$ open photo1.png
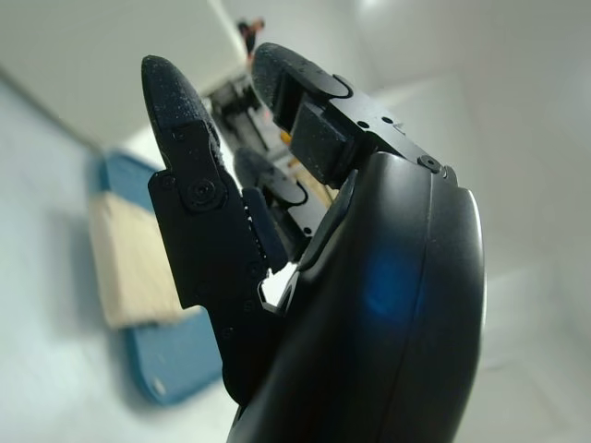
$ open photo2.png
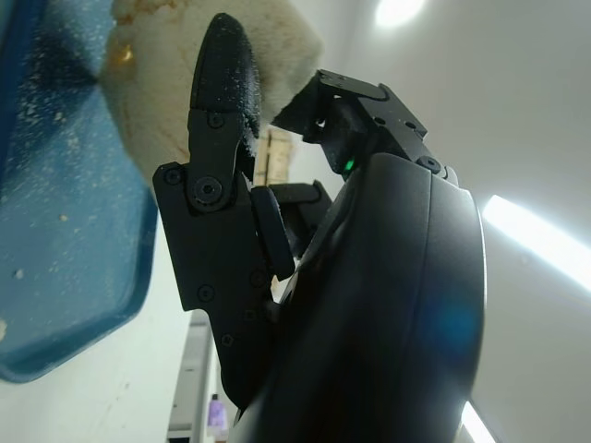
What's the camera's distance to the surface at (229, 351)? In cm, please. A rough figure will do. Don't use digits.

Seven centimetres.

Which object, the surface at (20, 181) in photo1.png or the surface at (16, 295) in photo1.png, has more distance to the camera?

The surface at (20, 181) in photo1.png.

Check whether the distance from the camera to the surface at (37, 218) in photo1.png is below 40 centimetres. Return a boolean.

True

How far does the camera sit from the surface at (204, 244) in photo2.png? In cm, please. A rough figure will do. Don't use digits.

Seven centimetres.

